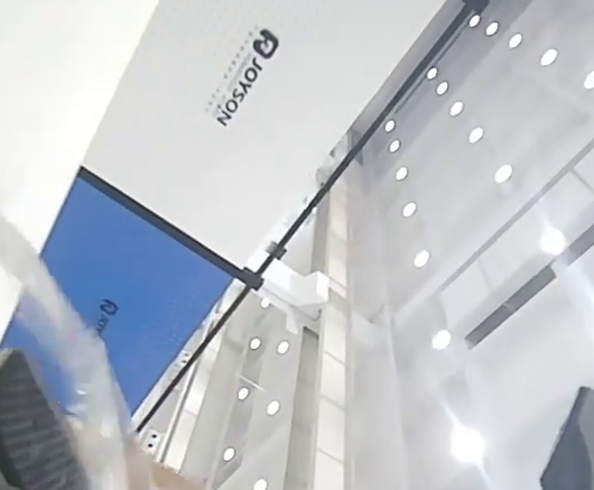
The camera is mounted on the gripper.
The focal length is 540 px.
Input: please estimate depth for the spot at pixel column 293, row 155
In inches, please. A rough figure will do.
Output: ~96in
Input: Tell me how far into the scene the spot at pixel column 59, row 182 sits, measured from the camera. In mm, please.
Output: ~403mm
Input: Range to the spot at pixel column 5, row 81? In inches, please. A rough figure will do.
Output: ~9in
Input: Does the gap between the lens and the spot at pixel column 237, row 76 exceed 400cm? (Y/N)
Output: N
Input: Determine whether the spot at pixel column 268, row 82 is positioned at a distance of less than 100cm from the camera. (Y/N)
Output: N
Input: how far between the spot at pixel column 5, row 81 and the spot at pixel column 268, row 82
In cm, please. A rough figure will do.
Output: ~216cm
